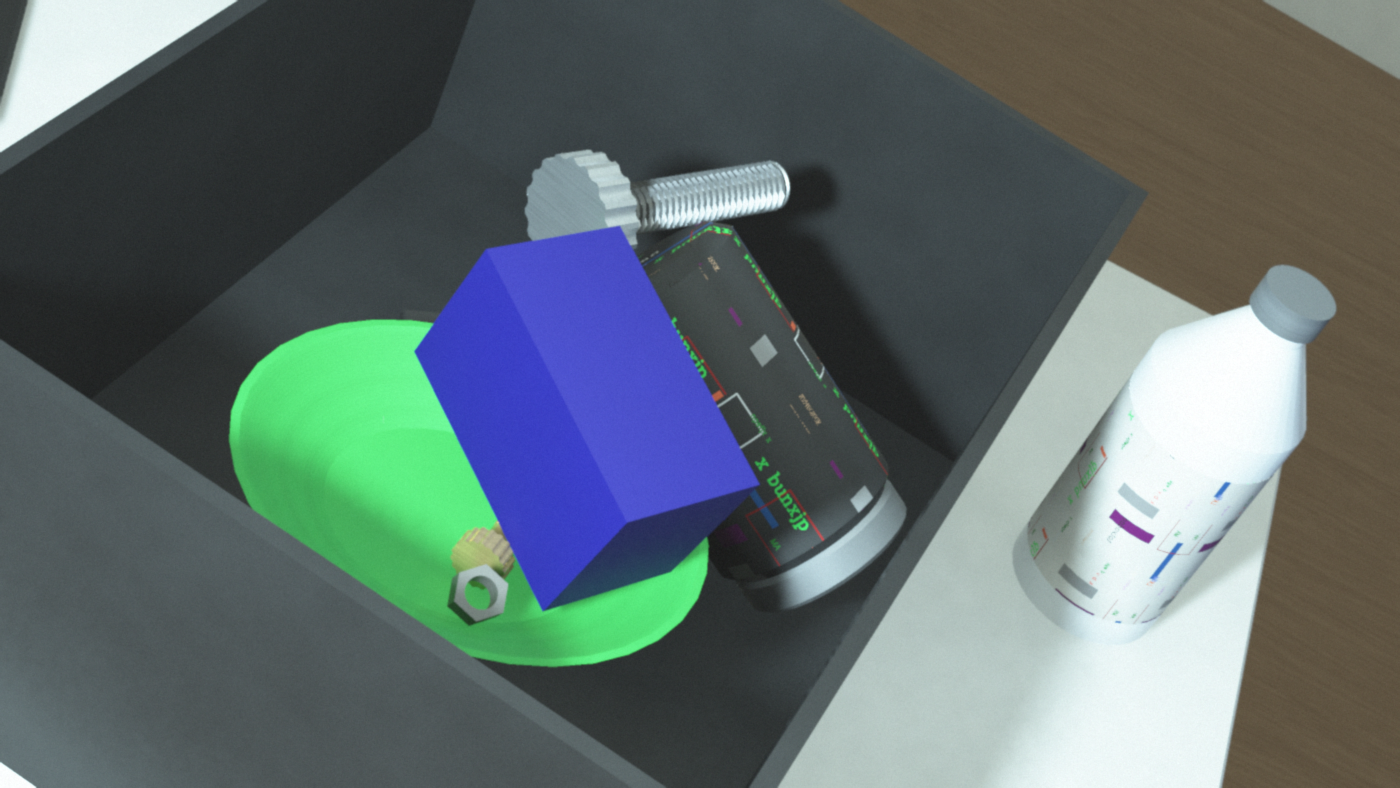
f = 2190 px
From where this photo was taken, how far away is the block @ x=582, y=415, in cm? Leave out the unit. 66.0
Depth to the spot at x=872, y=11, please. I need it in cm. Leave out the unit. 283.8
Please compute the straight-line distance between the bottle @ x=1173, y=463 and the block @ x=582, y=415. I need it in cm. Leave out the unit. 30.8
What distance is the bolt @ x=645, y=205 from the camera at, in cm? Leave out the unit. 80.9
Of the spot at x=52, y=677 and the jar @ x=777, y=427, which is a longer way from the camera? jar @ x=777, y=427
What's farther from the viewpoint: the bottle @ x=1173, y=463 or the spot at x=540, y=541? bottle @ x=1173, y=463
